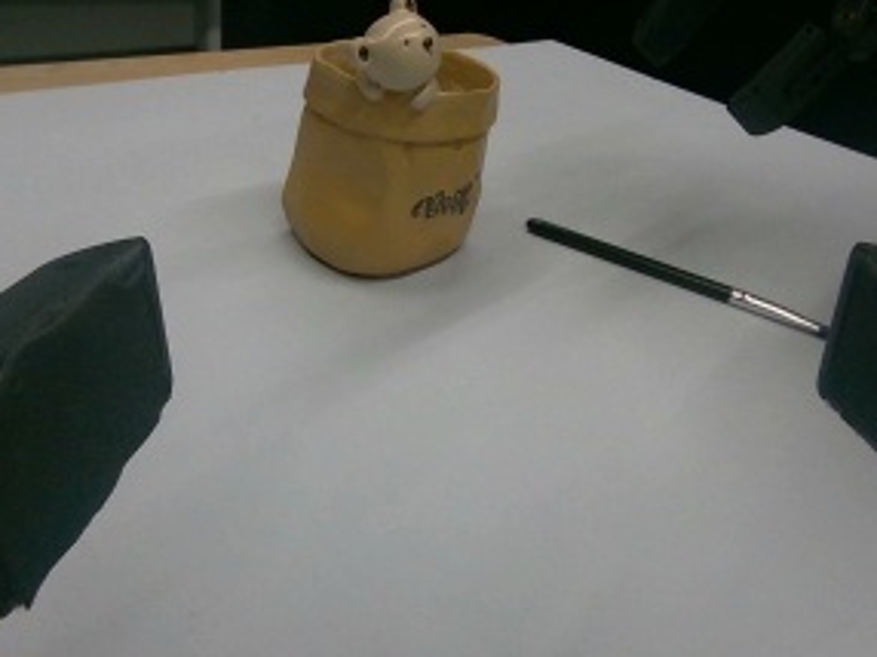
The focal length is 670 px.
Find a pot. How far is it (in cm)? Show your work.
Location: (390, 170)
Opposite edges: (365, 273), (419, 12)
Span in pixels = √((419 − 365)² + (273 − 12)²) = 267 px
Actual span ≈ 10.1 cm
Distance from the camera = focal length × actual span / span in pixels = 670 × 10.1 / 267 = 25.3 cm
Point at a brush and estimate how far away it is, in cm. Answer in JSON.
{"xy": [670, 280], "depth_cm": 32.1}
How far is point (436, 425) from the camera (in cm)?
21.3
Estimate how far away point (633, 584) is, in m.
0.176
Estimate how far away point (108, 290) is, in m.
0.073
